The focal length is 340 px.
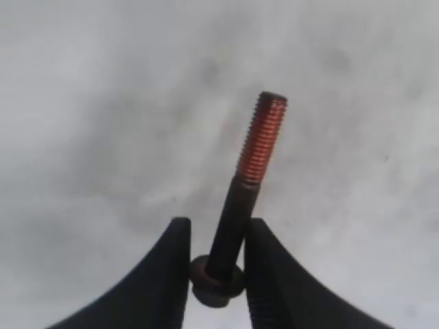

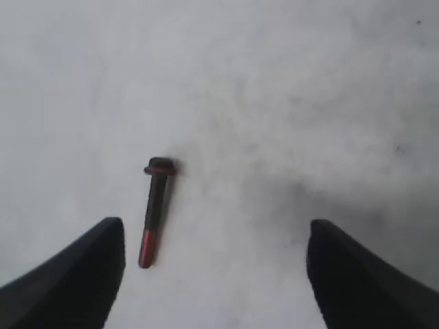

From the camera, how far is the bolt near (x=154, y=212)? approx. 224 mm
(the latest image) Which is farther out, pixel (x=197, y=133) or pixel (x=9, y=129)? pixel (x=9, y=129)
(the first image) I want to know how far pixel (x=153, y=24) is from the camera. approx. 106 mm
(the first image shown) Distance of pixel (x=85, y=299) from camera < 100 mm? no
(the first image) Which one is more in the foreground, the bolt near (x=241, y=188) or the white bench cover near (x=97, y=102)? the bolt
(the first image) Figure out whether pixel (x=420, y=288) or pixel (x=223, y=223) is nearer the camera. pixel (x=223, y=223)
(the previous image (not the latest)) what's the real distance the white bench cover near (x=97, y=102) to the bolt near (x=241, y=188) approx. 62 mm
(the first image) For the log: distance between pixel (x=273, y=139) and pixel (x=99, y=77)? approx. 64 mm
